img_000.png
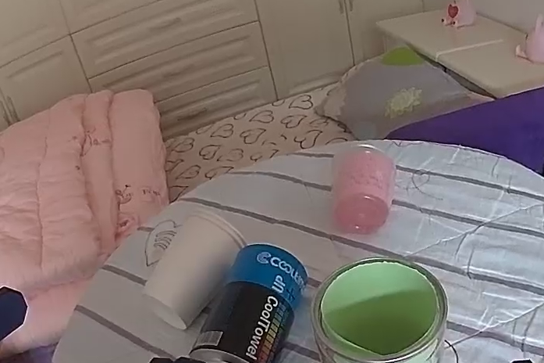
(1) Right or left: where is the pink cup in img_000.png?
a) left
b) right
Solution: b
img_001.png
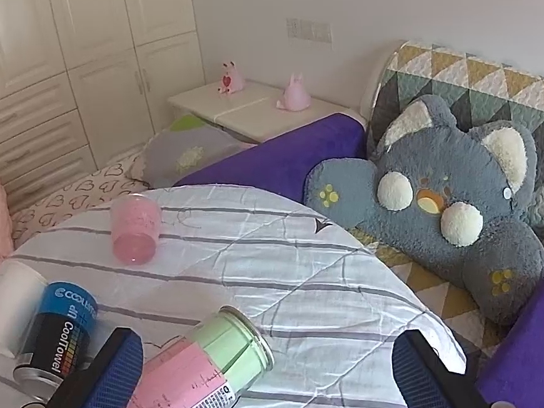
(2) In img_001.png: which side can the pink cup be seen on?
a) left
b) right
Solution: a
